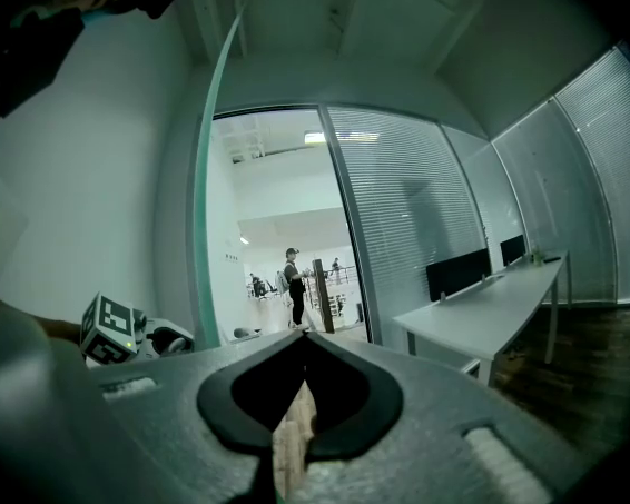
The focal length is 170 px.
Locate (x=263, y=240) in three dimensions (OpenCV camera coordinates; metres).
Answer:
(-0.827, -0.176, 2.602)

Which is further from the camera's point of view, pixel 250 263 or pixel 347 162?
pixel 250 263

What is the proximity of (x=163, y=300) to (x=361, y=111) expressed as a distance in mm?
1760

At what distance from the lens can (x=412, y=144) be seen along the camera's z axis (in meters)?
1.050

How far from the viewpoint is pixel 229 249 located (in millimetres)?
2031

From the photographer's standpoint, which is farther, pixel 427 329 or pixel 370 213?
pixel 370 213

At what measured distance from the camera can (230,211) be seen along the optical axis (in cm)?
221.5

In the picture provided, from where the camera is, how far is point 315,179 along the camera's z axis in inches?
103.01

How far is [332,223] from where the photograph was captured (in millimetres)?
2767

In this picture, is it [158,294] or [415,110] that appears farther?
[415,110]

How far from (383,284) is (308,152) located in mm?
2654

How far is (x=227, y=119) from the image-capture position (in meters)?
0.875

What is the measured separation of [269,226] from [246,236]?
0.413 metres

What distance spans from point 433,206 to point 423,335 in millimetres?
853

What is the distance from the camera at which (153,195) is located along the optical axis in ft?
2.259

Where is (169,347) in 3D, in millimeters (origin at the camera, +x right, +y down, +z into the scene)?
(-249, 171, 213)

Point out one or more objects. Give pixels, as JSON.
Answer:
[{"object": "person", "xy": [294, 285]}]

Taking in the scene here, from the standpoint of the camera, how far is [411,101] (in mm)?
1092
